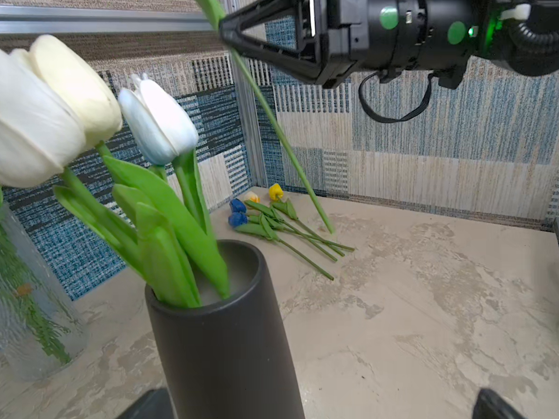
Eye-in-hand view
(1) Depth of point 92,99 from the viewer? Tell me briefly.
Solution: From where the picture was taken, point 92,99 is about 6.1in away.
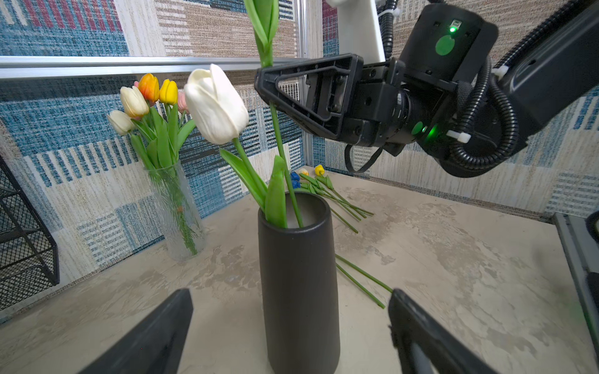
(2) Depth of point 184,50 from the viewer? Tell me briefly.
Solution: From where the picture was taken, point 184,50 is about 20.7in away.
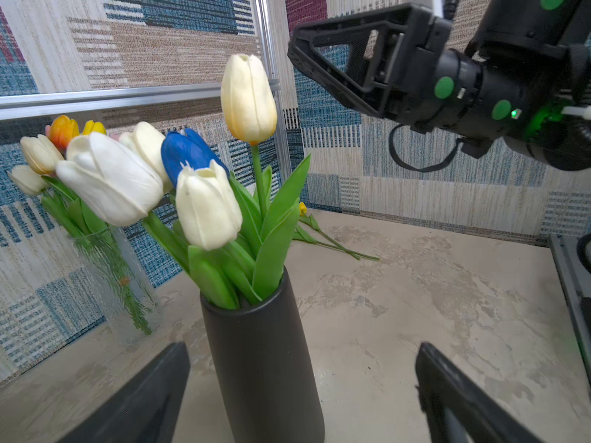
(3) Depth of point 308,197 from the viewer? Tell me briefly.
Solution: From where the picture was taken, point 308,197 is about 36.6in away.
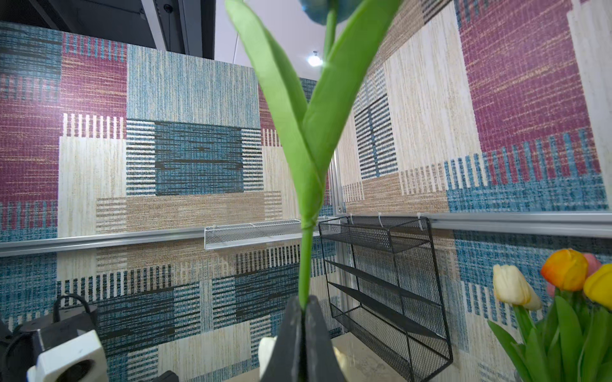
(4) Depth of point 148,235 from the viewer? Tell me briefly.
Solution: From where the picture was taken, point 148,235 is about 23.7in away.
